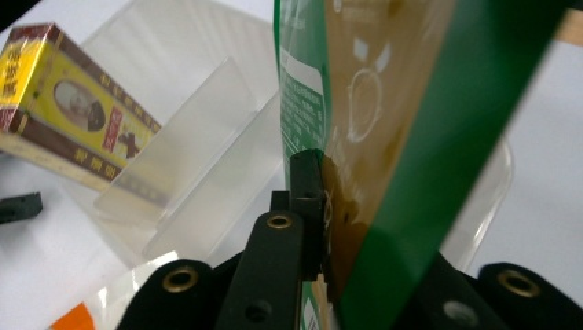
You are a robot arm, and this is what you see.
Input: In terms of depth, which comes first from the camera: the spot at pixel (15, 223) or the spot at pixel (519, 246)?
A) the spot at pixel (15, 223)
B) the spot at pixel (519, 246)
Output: B
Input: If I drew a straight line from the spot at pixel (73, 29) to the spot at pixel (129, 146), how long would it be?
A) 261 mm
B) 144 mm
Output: A
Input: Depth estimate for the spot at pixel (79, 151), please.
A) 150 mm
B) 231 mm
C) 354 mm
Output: A
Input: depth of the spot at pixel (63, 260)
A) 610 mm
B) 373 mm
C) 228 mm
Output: C
